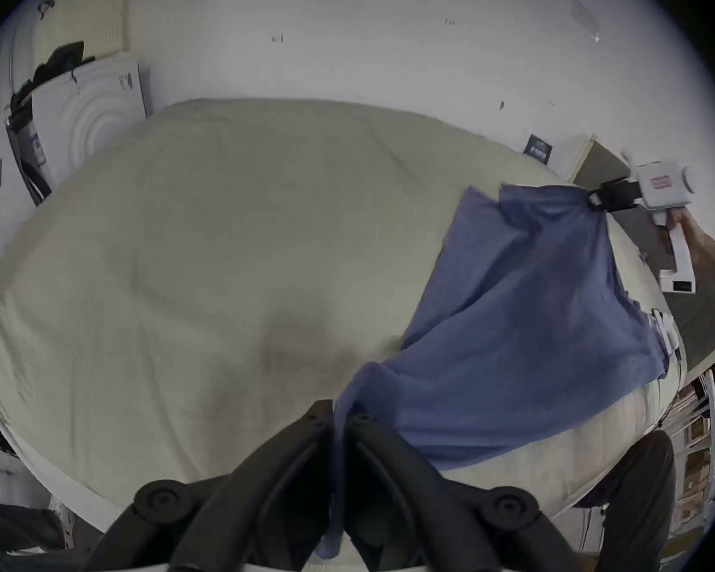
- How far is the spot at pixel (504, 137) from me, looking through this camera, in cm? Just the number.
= 91.0
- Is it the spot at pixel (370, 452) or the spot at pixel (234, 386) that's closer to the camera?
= spot at pixel (370, 452)
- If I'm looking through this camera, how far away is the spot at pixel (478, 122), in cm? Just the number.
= 87.1
